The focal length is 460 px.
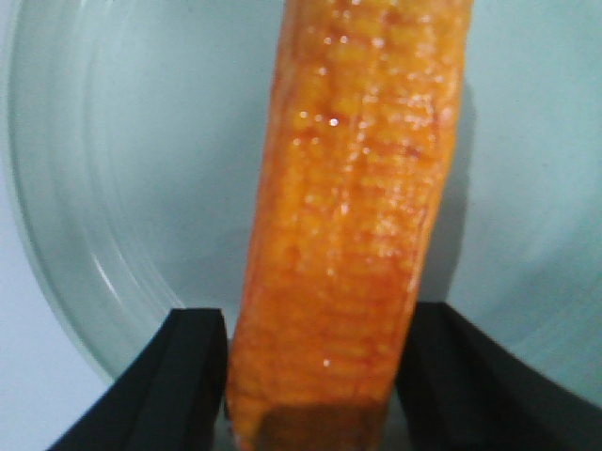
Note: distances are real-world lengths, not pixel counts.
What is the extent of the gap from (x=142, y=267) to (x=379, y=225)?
9.3 cm

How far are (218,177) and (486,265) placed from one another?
0.278 feet

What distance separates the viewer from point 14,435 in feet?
0.618

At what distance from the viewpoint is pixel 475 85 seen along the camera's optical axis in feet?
0.413

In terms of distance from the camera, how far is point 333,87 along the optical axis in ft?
0.298

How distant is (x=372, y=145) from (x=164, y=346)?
6.0 centimetres

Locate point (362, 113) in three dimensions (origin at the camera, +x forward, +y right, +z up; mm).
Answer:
(90, 13, 20)

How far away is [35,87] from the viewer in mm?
144

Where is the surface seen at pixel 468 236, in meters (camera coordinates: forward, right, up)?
(0.129, 0.047, -0.006)

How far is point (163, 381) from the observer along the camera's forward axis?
0.087 metres

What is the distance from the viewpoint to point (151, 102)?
15.3 cm

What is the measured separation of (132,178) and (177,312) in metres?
0.064

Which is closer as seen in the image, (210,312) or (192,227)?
(210,312)

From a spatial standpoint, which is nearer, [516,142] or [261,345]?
[261,345]

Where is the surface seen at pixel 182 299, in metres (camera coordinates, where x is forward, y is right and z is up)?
(0.154, -0.038, -0.028)

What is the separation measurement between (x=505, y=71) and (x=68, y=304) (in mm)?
142

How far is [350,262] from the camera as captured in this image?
0.093m

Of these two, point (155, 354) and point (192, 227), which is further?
point (192, 227)

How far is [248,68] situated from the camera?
0.144 meters

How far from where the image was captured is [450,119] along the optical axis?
0.092m

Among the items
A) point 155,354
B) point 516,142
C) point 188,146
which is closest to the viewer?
point 155,354

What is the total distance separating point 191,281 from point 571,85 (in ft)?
0.407

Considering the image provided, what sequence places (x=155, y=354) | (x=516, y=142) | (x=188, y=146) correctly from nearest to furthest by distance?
(x=155, y=354) → (x=516, y=142) → (x=188, y=146)
